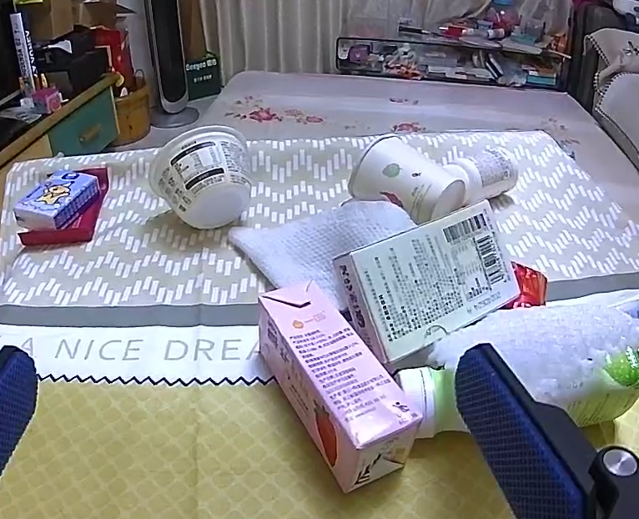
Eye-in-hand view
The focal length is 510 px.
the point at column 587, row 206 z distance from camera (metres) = 0.49
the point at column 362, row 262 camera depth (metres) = 0.31
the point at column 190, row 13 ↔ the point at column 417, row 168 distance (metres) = 2.60
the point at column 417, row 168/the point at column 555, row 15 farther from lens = point at column 555, row 15
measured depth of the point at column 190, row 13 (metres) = 2.56
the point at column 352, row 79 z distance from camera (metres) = 2.49
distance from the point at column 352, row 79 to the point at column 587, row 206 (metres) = 2.18
